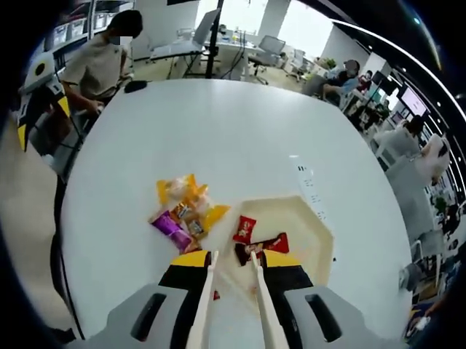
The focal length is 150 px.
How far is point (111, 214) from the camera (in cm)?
21.1
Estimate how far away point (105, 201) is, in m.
0.220
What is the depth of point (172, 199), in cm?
24.3
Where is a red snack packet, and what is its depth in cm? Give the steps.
Pixel: (246, 223)
Endpoints: (240, 242), (249, 217)
Apparent size = sqrt((249 - 240)^2 + (242 - 217)^2) = 27 px
Physical size ≈ 4.3 cm
Depth = focal length * physical size / apparent size = 150 * 4.3 / 27 = 23.9 cm
